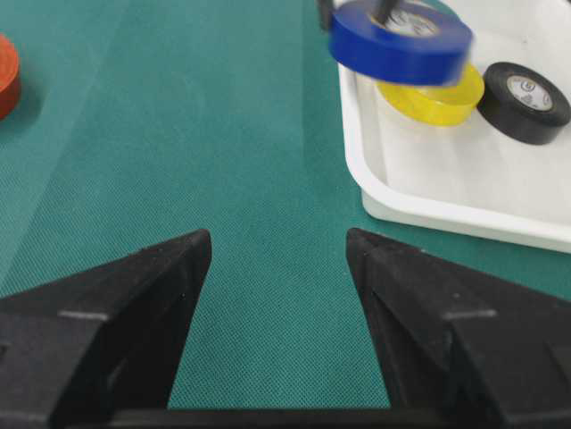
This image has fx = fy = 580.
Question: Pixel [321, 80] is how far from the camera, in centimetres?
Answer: Close to 38.5 cm.

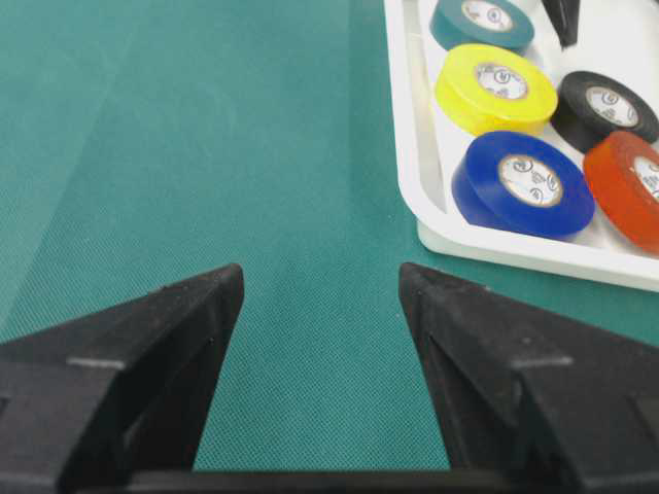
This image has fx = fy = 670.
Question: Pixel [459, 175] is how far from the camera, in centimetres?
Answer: Close to 32.4 cm.

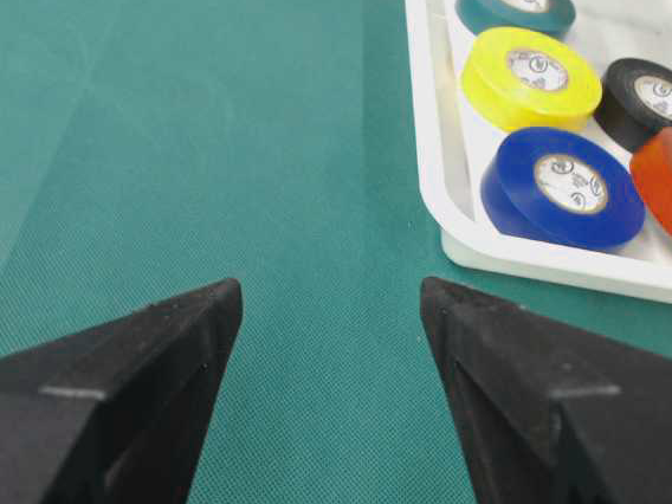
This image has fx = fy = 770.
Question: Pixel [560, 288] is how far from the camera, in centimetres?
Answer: Close to 31.9 cm.

